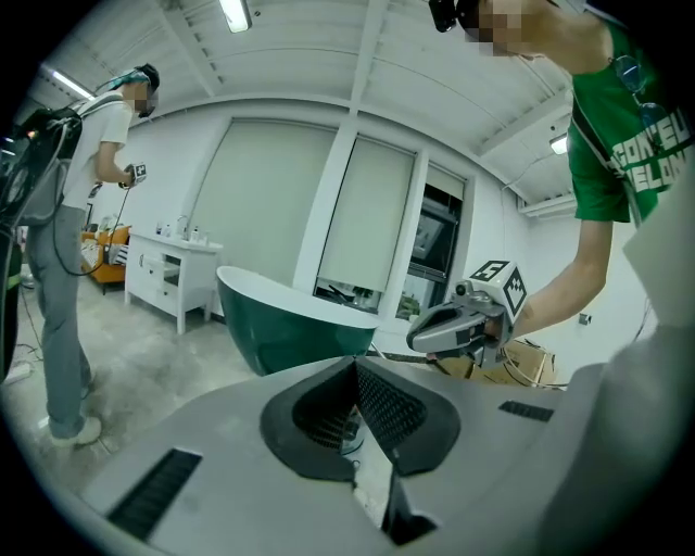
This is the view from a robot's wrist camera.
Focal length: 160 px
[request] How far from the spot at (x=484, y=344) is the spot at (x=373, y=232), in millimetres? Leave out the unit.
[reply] 1703
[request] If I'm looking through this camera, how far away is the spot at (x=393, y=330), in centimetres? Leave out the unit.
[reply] 172
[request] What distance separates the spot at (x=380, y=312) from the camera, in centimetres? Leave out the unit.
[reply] 187
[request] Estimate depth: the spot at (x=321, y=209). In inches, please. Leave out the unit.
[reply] 61
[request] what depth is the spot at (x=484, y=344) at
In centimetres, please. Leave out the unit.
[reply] 19
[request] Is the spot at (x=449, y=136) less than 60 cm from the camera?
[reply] No
